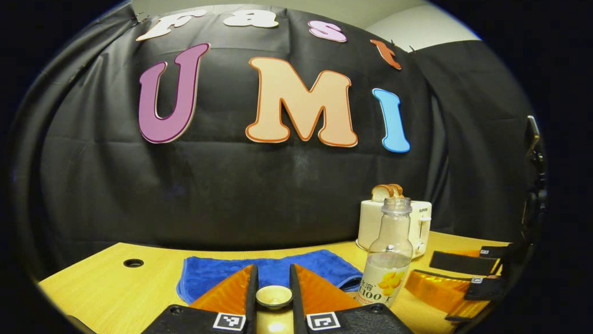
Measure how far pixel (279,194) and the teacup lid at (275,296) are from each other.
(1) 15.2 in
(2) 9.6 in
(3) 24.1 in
1
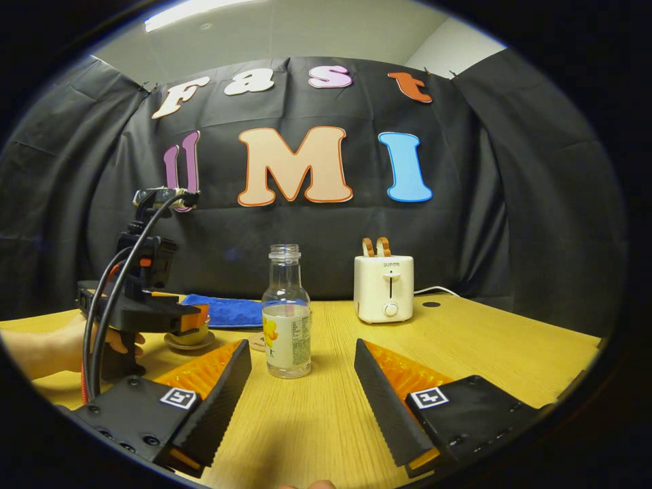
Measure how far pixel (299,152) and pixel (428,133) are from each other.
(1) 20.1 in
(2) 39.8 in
1
